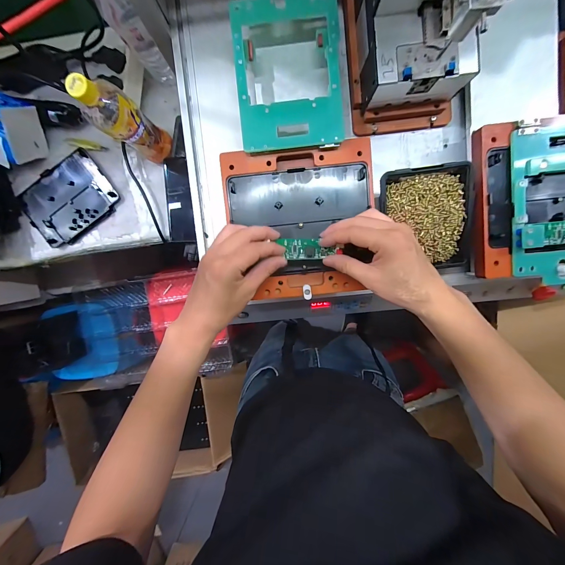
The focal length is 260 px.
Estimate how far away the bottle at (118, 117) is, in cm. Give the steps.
Edge pixels: (67, 75), (169, 156)
Physical span ≈ 22.1 cm
Span in the image = sqrt((169 - 67)^2 + (156 - 75)^2) = 130 px
Distance = focal length * physical span / span in the image = 260 * 22.1 / 130 = 44.2 cm
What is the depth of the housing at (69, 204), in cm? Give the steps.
Edge pixels: (33, 226), (101, 171)
Physical span ≈ 18.6 cm
Span in the image = sqrt((101 - 33)^2 + (226 - 171)^2) = 87 px
Distance = focal length * physical span / span in the image = 260 * 18.6 / 87 = 55.6 cm
